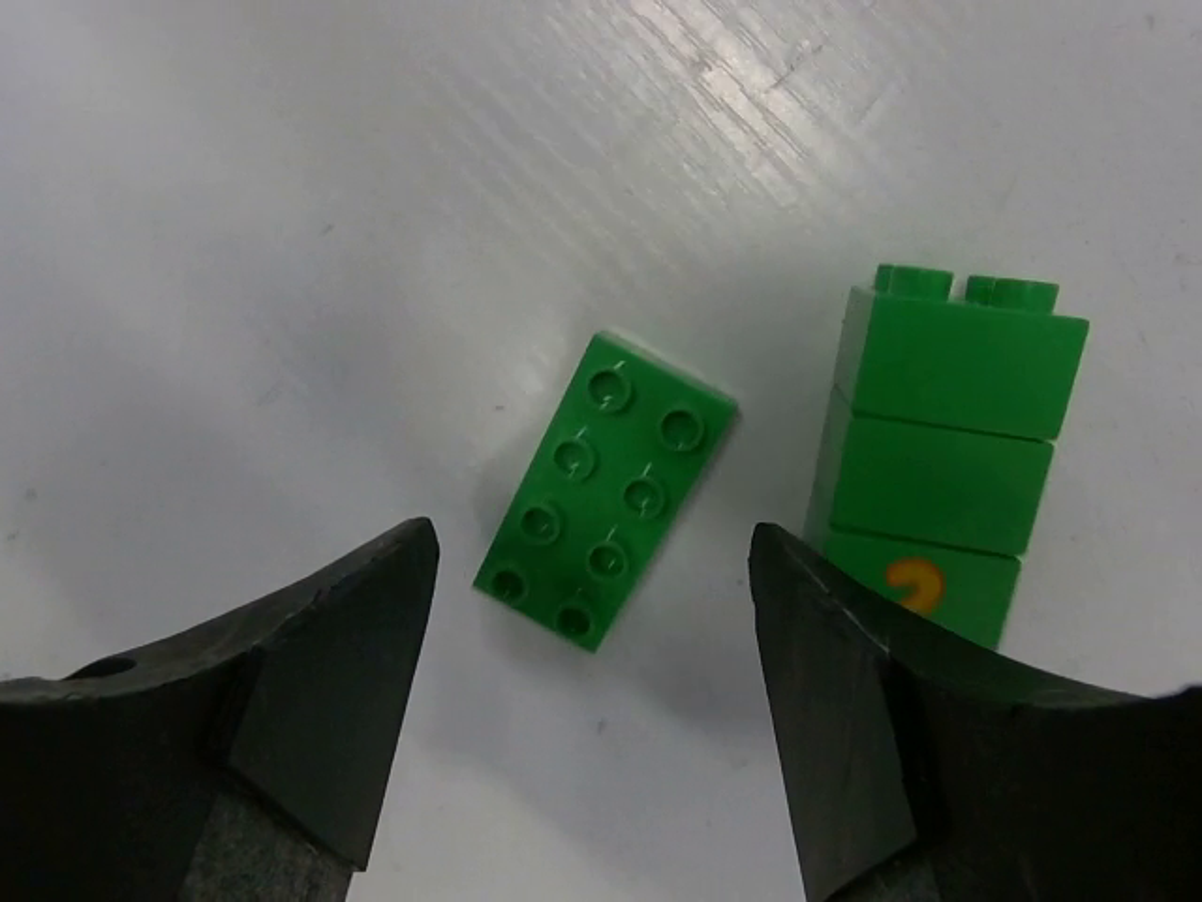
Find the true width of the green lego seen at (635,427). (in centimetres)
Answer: 3.2 cm.
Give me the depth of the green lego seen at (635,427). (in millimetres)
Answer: 149 mm.
